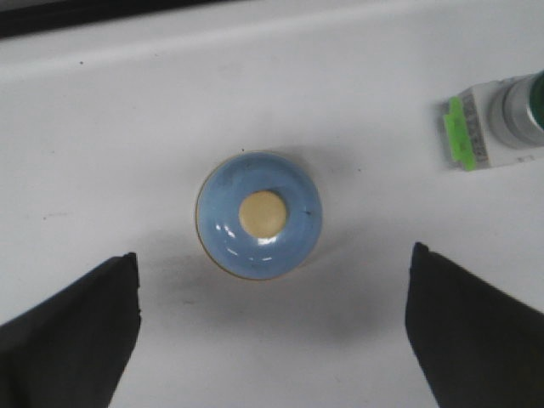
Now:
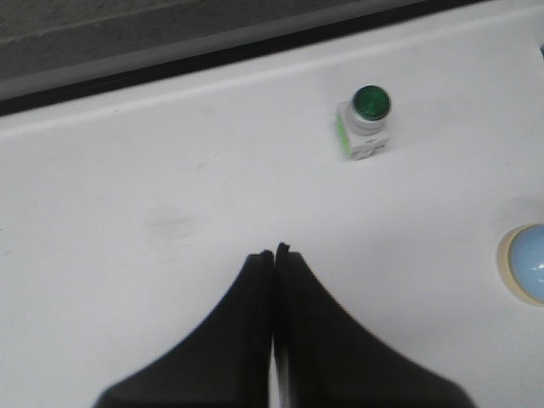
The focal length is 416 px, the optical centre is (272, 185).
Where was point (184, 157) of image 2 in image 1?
[195, 150]
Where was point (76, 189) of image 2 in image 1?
[18, 194]
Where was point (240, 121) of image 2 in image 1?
[286, 94]
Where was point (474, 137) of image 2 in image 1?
out of view
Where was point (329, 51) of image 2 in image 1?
out of view
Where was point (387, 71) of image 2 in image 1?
[517, 29]
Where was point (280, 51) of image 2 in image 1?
out of view
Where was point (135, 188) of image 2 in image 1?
[116, 196]
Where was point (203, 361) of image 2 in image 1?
on the gripper
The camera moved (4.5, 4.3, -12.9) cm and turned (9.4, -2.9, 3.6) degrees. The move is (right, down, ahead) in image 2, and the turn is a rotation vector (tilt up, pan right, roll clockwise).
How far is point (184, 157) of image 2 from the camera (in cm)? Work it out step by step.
In image 1: (195, 150)
Lens distortion: small
Corrected for the turn = (195, 150) rotated by (-9.4, 2.9, -3.6) degrees = (217, 223)
Parallax in y = 223 - 157 = 66 px
Pixels from centre = 223 - 185 = 38 px
Depth = (focal length * move down - pixels from centre * move ahead) / parallax = (416 * 4.3 - 38 * (-12.9)) / 66 = (1788.8 - (-490.2)) / 66 = 2279 / 66 = 34.5 cm
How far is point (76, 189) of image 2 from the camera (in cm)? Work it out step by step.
In image 1: (18, 194)
Lens distortion: small
Corrected for the turn = (18, 194) rotated by (-9.4, 2.9, -3.6) degrees = (45, 277)
Parallax in y = 277 - 189 = 88 px
Pixels from centre = 277 - 185 = 92 px
Depth = (focal length * move down - pixels from centre * move ahead) / parallax = (416 * 4.3 - 92 * (-12.9)) / 88 = (1788.8 - (-1186.8)) / 88 = 2975.6 / 88 = 33.8 cm
